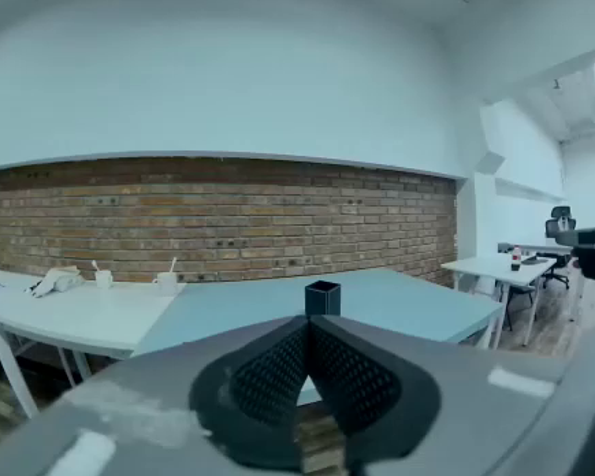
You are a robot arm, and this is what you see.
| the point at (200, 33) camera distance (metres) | 0.729 |
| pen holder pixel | (322, 297) |
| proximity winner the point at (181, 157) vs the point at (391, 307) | point at (391, 307) |
